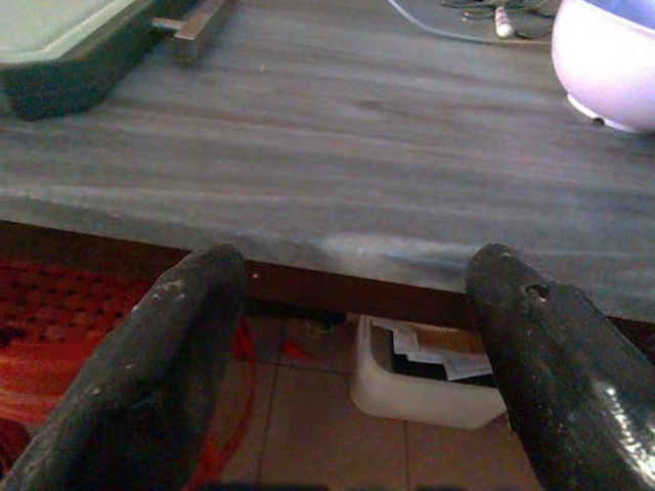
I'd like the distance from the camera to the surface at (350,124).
about 209 mm
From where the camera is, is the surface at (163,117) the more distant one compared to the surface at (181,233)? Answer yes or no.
yes
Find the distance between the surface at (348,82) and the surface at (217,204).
about 131 mm
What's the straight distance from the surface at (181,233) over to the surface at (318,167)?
about 65 mm
